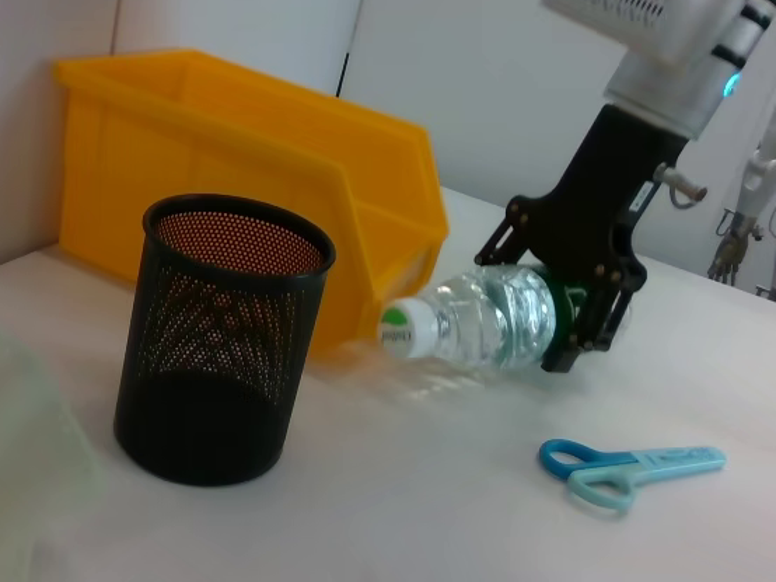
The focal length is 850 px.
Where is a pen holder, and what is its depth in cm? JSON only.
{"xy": [233, 274], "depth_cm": 32.3}
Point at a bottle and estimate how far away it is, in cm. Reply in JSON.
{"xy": [488, 319], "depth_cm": 47.6}
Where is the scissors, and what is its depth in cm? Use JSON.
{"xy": [625, 470], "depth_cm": 43.9}
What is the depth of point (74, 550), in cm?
31.8
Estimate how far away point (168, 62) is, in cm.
57.2
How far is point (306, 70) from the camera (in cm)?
83.0
